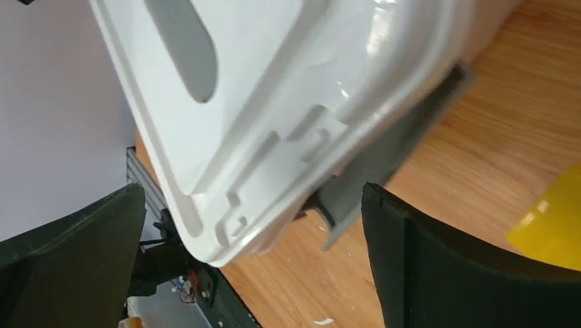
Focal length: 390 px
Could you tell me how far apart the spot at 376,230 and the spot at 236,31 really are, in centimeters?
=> 9.2
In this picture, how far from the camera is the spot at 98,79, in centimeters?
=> 72.3
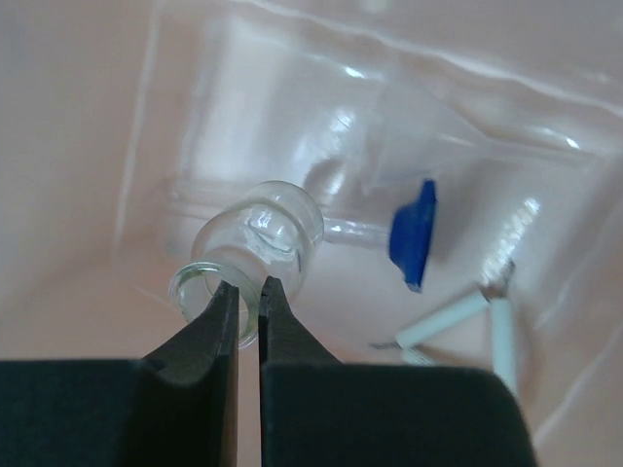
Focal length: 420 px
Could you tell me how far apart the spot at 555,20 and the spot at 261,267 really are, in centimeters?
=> 17.0
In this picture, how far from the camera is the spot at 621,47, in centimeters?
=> 19.3
